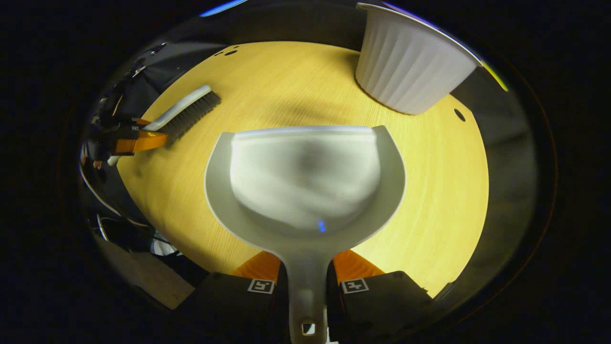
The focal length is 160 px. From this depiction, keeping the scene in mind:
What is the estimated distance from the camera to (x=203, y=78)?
31.3 cm

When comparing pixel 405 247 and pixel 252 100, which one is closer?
pixel 405 247

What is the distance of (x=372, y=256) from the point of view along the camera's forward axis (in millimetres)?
184

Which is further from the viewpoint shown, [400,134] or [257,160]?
[400,134]

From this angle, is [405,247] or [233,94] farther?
[233,94]

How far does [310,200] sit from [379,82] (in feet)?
0.84

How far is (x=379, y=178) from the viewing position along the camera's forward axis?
0.17 m

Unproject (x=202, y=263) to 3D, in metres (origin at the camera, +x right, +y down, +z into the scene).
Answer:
(-0.181, 0.173, 0.177)

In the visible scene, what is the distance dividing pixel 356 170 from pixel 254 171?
4.78 inches

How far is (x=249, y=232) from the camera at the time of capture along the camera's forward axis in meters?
0.13

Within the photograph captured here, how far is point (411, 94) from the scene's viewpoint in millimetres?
177

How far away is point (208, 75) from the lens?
0.32m

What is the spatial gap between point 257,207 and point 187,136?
9.96 inches

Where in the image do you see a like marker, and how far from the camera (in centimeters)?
[260, 285], 6.3 centimeters

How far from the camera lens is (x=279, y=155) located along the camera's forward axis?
179mm

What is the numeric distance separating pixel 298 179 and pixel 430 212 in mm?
240

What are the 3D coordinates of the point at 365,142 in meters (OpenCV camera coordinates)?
(0.073, -0.046, 0.175)

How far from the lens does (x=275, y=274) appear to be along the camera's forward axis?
84 mm
